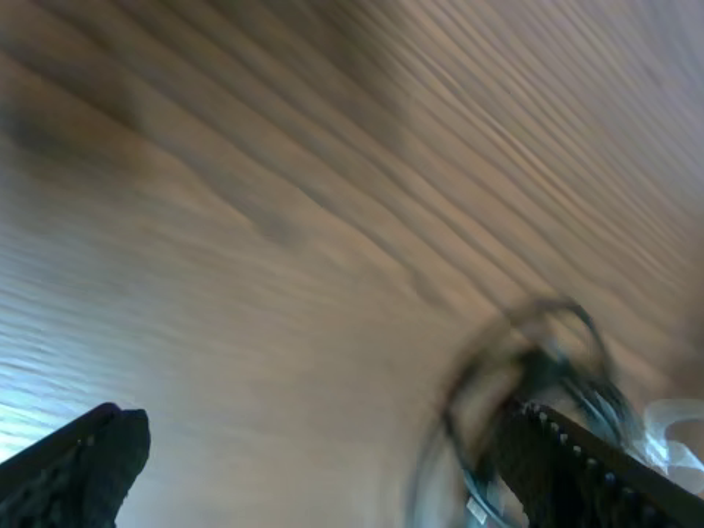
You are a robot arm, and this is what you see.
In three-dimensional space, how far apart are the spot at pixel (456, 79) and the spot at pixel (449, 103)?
roughly 1.1 cm
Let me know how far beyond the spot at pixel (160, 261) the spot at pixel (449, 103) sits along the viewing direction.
My estimate is 5.5 cm.
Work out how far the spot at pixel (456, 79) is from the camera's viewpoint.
About 21.4 cm.
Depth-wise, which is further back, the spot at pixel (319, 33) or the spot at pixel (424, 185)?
The spot at pixel (424, 185) is more distant.
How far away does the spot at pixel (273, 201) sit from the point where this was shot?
17.8 cm or so.
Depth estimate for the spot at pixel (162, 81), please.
14.8 cm, roughly.
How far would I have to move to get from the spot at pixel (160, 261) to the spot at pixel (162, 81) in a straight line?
About 5.9 cm, straight-line.
